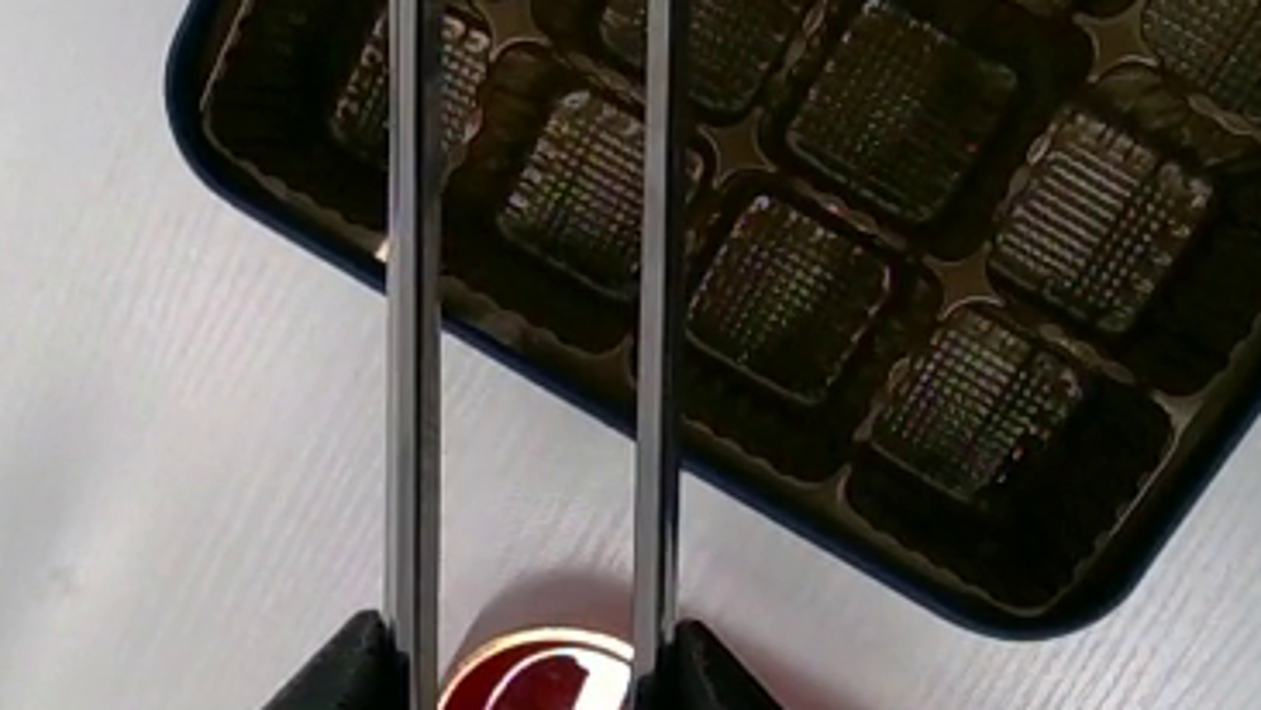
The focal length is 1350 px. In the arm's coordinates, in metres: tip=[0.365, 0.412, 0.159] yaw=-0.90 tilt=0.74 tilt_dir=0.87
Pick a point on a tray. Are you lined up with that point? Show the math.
Tray: at (1087, 49)
Going straight down, the gripper lands at: (656, 467)
Offset right in the picture ≈ 0.074 m
Offset up in the picture ≈ 0.078 m
Picture right, in the arm's axes = (cos(yaw), sin(yaw)) = (cos(-0.90), sin(-0.90)) = (0.622, -0.783)
Picture up, in the arm's axes = (-sin(yaw), cos(yaw)) = (0.783, 0.622)
Move = offset right · picture right + offset up · picture up = 0.074 · (0.622, -0.783) + 0.078 · (0.783, 0.622) = (0.107, -0.009) m
New position = tip + move = (0.365, 0.412) + (0.107, -0.009) = (0.472, 0.403) m
Distance to move = √(0.107² + (-0.009)²) = 0.107 m
Lined up (within 0.02 m)? 0.107 ≥ 0.02, so no
